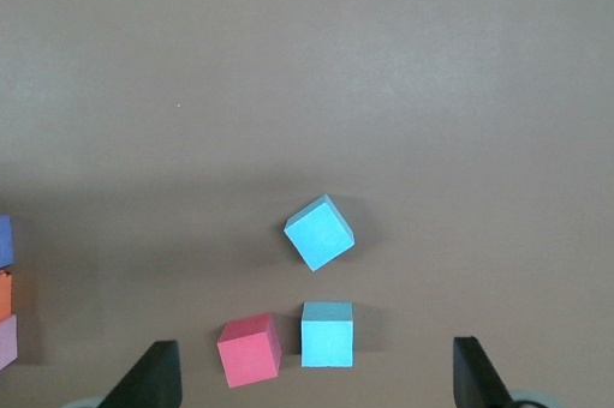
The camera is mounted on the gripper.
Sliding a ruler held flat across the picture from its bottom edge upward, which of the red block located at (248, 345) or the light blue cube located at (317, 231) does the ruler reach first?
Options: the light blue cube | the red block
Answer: the red block
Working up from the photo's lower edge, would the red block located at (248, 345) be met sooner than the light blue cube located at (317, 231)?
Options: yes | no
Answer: yes
